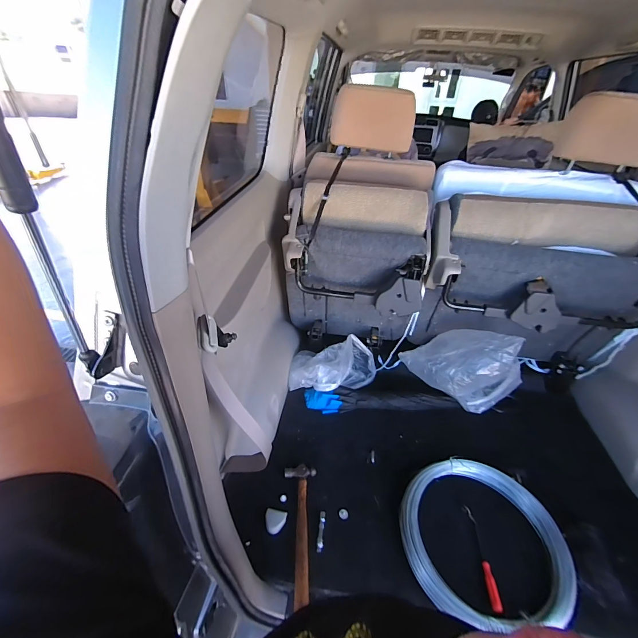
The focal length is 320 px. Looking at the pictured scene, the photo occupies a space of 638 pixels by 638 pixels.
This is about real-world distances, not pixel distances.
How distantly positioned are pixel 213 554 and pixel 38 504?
0.461m

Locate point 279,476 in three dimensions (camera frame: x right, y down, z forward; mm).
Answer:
(-122, 480, 981)

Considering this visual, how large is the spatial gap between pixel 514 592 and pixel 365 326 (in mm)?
910

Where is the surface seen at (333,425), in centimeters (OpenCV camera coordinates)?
(5.3, 38.8, 117.1)

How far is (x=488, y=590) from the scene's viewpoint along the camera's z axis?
0.804m

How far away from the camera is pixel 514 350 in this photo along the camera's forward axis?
1.061m

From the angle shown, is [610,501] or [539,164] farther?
[539,164]

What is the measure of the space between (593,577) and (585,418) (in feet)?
2.075

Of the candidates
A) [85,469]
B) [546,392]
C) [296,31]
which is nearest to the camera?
[85,469]

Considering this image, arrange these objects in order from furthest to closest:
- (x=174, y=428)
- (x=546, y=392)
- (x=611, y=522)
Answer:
(x=546, y=392), (x=611, y=522), (x=174, y=428)

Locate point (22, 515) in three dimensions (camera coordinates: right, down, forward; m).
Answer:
(-0.144, 0.095, 0.156)

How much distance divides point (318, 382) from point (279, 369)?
153mm

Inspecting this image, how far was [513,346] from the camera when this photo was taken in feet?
3.479

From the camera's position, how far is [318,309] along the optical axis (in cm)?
133.1

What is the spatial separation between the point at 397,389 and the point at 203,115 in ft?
3.520

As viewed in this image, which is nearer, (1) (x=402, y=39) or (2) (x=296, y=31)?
(2) (x=296, y=31)

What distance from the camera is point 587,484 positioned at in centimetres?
119.4

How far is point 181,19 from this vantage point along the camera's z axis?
27.1 cm

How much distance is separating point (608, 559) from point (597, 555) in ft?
0.110

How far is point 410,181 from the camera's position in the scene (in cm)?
115.7

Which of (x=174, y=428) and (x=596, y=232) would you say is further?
(x=596, y=232)

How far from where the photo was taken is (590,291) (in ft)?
3.703

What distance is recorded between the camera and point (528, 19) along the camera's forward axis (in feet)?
4.243
